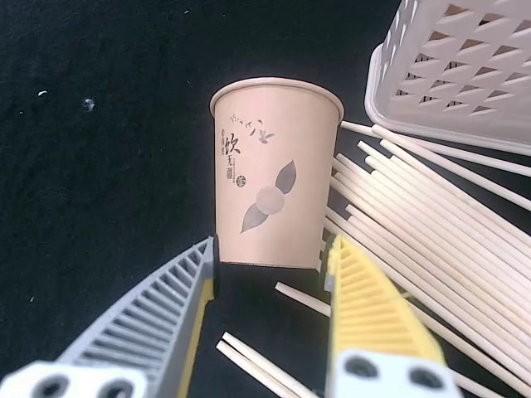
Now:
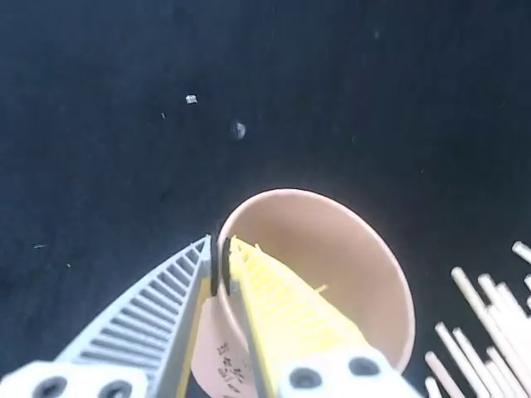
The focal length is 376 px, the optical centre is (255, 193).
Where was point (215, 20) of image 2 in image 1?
[51, 34]
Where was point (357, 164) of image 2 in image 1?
[193, 102]
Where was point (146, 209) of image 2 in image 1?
[19, 187]
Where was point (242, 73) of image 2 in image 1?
[82, 63]
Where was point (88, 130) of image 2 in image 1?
out of view
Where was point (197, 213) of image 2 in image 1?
[66, 177]
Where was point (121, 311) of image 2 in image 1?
on the gripper
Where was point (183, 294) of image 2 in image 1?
on the gripper
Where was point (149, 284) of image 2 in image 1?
on the gripper
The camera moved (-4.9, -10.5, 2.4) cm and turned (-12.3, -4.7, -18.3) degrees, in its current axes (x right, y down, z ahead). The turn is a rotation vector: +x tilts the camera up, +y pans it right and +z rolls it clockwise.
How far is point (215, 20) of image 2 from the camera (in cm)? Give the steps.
Same point in image 1: (51, 34)
Lens distortion: small
Without the rotation = (51, 34) rotated by (12.3, 4.7, 18.3) degrees = (142, -123)
Parallax in y = -123 - 20 = -143 px
Pixels from centre = -123 - 193 = -316 px
Depth = (focal length * move down - pixels from centre * move ahead) / parallax = (376 * (-10.5) - (-316) * 2.4) / (-143) = (-3948 - (-758.4)) / (-143) = -3189.6 / (-143) = 22.3 cm
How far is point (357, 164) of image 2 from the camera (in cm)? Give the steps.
Same point in image 1: (193, 102)
Lens distortion: small
Without the rotation = (193, 102) rotated by (12.3, 4.7, 18.3) degrees = (268, 1)
Parallax in y = 1 - 164 = -163 px
Pixels from centre = 1 - 193 = -192 px
Depth = (focal length * move down - pixels from centre * move ahead) / parallax = (376 * (-10.5) - (-192) * 2.4) / (-163) = (-3948 - (-460.8)) / (-163) = -3487.2 / (-163) = 21.4 cm
